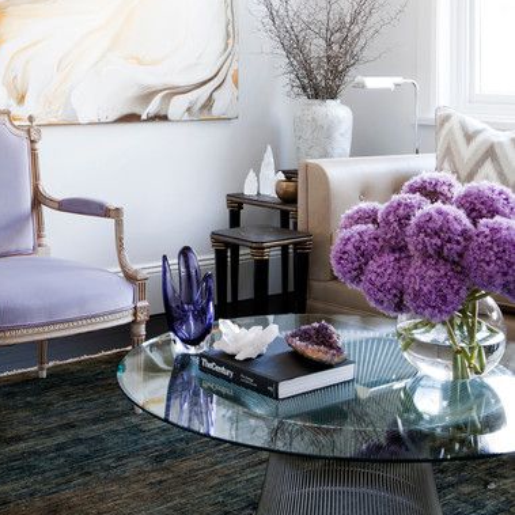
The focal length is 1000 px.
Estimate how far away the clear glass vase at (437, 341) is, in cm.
228.7
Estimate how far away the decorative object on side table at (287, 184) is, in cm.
444.5
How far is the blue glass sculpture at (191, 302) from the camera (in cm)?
255.9
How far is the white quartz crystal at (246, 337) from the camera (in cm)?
234.6
